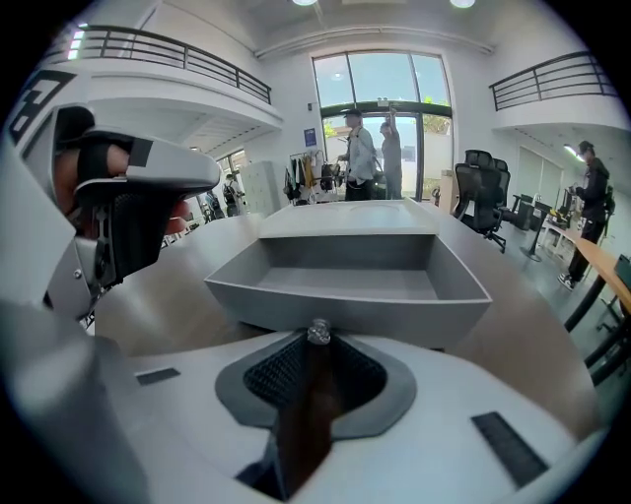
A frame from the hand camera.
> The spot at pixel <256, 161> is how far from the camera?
389.2 centimeters
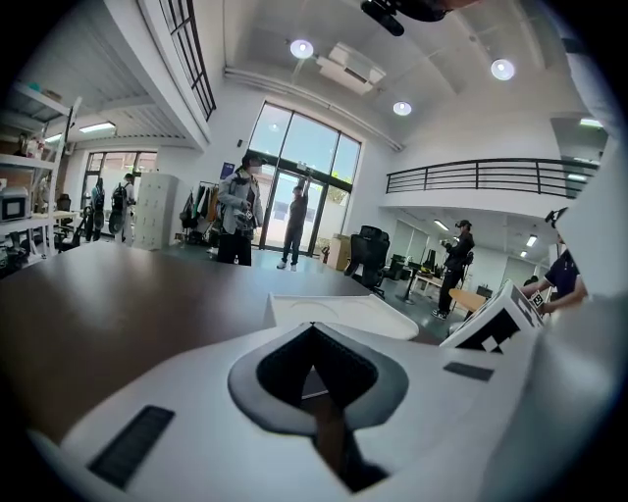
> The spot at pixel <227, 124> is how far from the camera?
288.9 centimeters
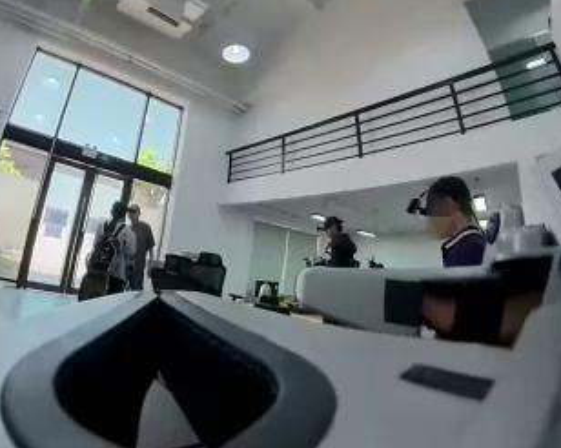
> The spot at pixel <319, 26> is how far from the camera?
517.3 centimeters
